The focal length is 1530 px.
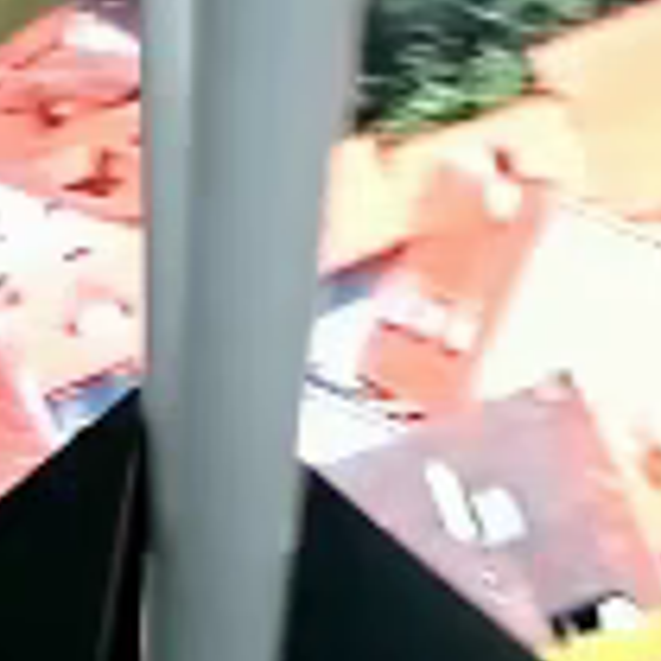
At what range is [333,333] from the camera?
0.370 metres

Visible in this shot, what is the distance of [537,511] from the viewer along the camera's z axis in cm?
36.7

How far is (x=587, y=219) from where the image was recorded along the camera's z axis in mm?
361

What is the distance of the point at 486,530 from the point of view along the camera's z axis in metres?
0.368

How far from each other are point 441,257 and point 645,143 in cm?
5.3

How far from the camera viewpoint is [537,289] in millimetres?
363

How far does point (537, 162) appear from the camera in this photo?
0.362m

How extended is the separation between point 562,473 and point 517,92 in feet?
0.292

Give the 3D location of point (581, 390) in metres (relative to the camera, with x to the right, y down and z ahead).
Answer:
(0.057, 0.014, 0.363)

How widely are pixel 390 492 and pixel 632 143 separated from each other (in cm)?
9.9

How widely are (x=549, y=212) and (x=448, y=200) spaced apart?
2.3 cm

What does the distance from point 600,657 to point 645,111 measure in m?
0.126

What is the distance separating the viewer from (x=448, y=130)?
1.194ft

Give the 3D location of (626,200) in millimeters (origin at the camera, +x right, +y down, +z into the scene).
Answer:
(67, -30, 360)

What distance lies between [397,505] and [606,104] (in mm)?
105

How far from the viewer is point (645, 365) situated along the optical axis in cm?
36.1

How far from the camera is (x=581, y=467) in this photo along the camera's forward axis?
0.365 m

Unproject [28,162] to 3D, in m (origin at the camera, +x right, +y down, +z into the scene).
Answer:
(-0.075, -0.042, 0.373)
